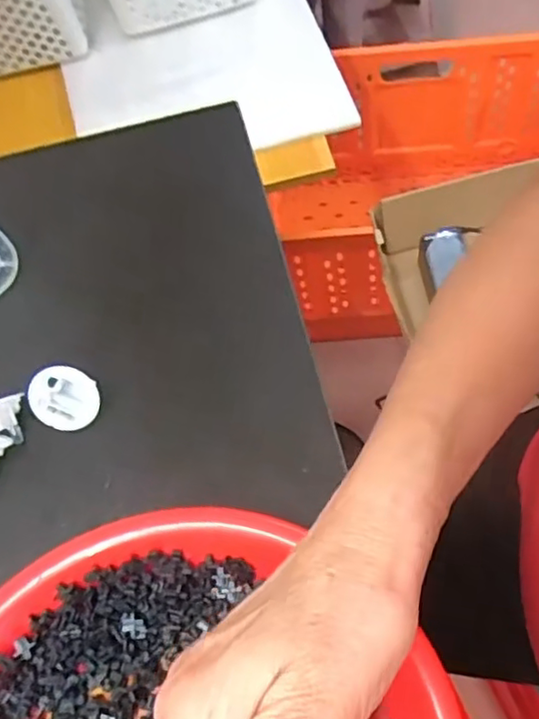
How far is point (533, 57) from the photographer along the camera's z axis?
1.16m

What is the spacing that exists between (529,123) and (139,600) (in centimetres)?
128.9

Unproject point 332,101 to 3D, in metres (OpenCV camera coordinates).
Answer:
(0.080, -0.294, 0.784)

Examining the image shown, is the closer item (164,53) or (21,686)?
(21,686)

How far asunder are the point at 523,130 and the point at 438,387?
1.24 m

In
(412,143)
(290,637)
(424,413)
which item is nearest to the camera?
(290,637)

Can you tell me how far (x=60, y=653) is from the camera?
284mm

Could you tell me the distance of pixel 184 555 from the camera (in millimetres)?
293

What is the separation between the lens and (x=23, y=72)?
0.89 metres

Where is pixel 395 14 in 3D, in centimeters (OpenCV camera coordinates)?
(32.9, -84.3, 167.9)

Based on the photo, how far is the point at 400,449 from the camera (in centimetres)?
21.1

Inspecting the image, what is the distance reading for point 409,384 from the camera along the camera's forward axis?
9.42 inches

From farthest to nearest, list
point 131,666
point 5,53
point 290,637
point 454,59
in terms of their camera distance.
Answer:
point 454,59, point 5,53, point 131,666, point 290,637

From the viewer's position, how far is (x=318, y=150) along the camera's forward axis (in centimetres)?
79.2

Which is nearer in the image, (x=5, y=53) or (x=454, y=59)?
(x=5, y=53)

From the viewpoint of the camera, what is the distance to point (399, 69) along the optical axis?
120.3 cm

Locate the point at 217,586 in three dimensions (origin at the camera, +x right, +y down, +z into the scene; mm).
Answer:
(-23, 106, 288)

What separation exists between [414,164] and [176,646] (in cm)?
129.1

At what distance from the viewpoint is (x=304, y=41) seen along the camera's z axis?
0.83 meters

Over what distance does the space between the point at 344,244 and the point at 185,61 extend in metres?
0.32

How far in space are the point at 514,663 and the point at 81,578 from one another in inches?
13.08

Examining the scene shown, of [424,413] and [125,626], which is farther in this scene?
[125,626]

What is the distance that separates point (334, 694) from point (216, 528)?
13.6 cm
